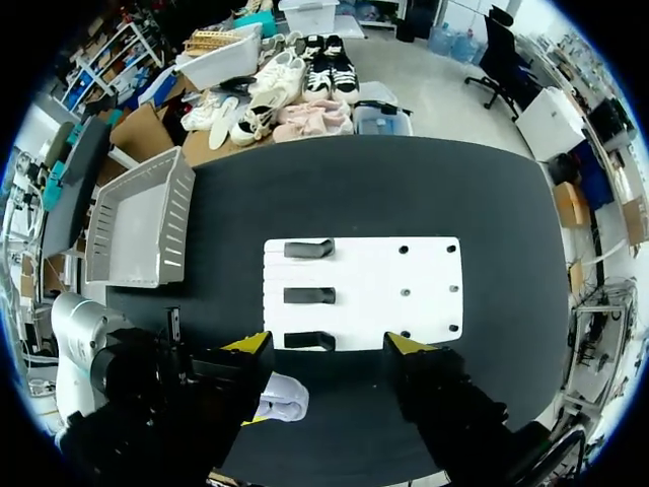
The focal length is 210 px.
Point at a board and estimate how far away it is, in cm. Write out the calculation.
Location: (426, 294)
Edges: (362, 237), (363, 350)
Size in the image = √((363 - 362)² + (350 - 237)²) = 113 px
Actual size ≈ 16.1 cm
Distance = focal length · actual size / size in the image = 210 · 16.1 / 113 = 29.9 cm
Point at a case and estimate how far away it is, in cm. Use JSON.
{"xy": [282, 397], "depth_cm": 12.2}
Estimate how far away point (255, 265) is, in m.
0.311
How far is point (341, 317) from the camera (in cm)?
28.6
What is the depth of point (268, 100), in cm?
55.3
